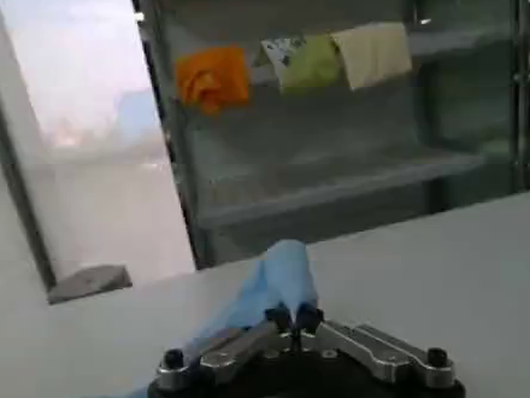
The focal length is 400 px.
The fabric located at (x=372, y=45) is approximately 189 millimeters in width.
